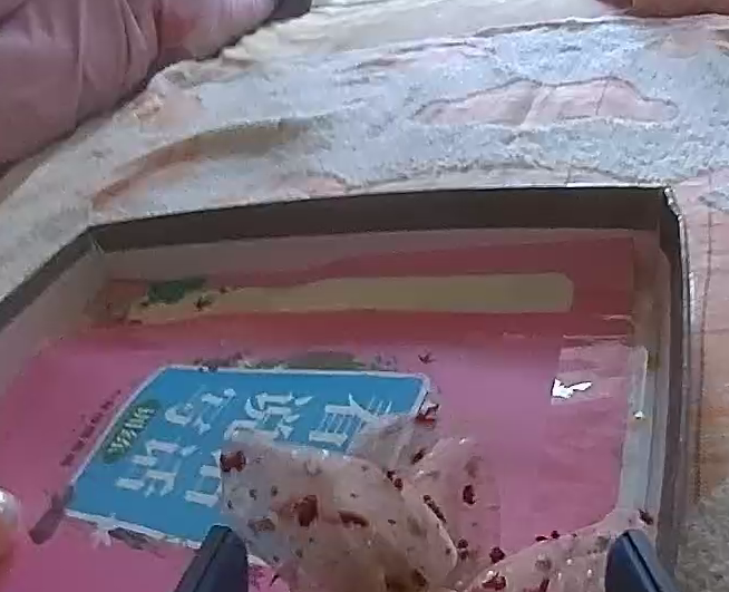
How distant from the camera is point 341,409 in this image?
23.1 centimetres

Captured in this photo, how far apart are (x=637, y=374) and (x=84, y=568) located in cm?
19.3

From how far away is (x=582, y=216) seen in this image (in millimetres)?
259

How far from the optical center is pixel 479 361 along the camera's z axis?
23.8 cm

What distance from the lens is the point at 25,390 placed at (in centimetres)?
30.3

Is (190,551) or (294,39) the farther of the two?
(294,39)

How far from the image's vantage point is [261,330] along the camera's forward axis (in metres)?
0.292

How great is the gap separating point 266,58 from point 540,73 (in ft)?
1.388

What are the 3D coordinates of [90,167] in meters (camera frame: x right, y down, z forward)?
(-0.262, -0.127, 0.613)

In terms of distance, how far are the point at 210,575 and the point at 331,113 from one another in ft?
1.525

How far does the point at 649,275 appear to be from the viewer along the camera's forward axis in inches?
9.63

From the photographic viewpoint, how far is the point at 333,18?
99.7cm

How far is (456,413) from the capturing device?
21.8cm

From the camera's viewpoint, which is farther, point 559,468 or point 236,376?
point 236,376

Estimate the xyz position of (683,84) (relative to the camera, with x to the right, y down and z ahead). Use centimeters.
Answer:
(22.4, -15.8, 43.9)

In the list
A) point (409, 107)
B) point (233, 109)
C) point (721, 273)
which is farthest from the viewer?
point (233, 109)

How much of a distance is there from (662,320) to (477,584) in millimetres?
133

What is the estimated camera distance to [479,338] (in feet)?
0.819

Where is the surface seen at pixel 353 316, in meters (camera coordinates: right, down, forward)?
(-0.004, 0.008, 0.285)

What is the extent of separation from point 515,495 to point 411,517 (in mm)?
67

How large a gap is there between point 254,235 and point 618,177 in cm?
19.0

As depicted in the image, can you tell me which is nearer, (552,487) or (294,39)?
(552,487)

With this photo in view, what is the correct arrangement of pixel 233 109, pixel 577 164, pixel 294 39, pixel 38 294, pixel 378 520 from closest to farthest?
pixel 378 520 < pixel 38 294 < pixel 577 164 < pixel 233 109 < pixel 294 39
